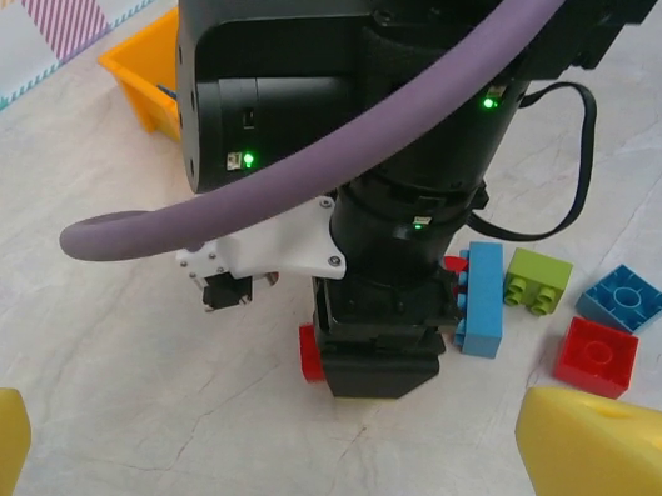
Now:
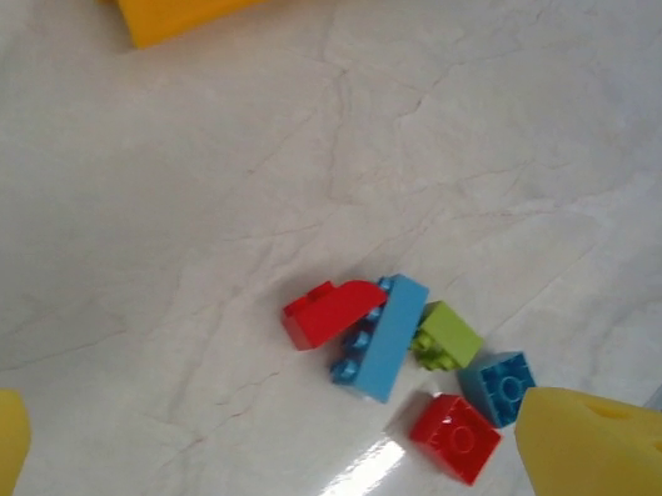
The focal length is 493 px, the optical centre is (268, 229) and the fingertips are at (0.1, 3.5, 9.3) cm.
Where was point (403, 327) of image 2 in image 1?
[492, 277]
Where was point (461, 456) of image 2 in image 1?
[604, 366]
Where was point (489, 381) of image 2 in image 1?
[603, 298]
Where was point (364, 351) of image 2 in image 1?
[466, 306]
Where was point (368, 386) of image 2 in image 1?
[480, 329]
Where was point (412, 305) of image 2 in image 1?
[491, 259]
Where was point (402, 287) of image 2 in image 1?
[477, 250]
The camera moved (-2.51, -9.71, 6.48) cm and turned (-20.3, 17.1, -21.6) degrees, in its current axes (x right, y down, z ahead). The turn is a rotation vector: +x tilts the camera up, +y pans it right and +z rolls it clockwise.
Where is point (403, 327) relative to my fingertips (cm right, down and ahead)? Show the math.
Match in image 1: (492, 277)
Lens distortion: small
Without the rotation = (492, 277) rotated by (20.3, -17.1, 21.6) degrees = (335, 153)
Parallax in y = 153 − 327 = -174 px
Pixels from centre = 153 − 229 = -76 px
Depth = (focal length × move down − pixels from centre × move ahead) ÷ parallax = (493 × (-9.71) − (-76) × 6.48) ÷ (-174) = (-4787.03 − (-492.48)) ÷ (-174) = -4294.55 ÷ (-174) = 24.7 cm
Right of the camera = (x − centre x) × depth ÷ focal length = (403 − 268) × 24.7 ÷ 493 = 6.8 cm
Down from the camera = (y − centre y) × depth ÷ focal length = (327 − 229) × 24.7 ÷ 493 = 4.9 cm
Offset = (right, down, depth) − fingertips = (6.8, 4.9, 24.7) − (0.1, 3.5, 9.3) = (6.7, 1.4, 15.4) cm
Between the fingers? no
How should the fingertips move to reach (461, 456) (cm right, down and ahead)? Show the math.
Match in image 1: (604, 366)
Lens distortion: small
Without the rotation = (604, 366) rotated by (20.3, -17.1, 21.6) degrees = (381, 254)
Parallax in y = 254 − 456 = -202 px
Pixels from centre = 254 − 229 = 25 px
Depth = (focal length × move down − pixels from centre × move ahead) ÷ parallax = (493 × (-9.71) − 25 × 6.48) ÷ (-202) = (-4787.03 − 162) ÷ (-202) = -4949.03 ÷ (-202) = 24.5 cm
Right of the camera ≈ 9.7 cm
Down from the camera ≈ 11.5 cm
Offset = (right, down, depth) − fingertips = (9.7, 11.5, 24.5) − (0.1, 3.5, 9.3) = (9.6, 8.0, 15.2) cm
Between the fingers? no
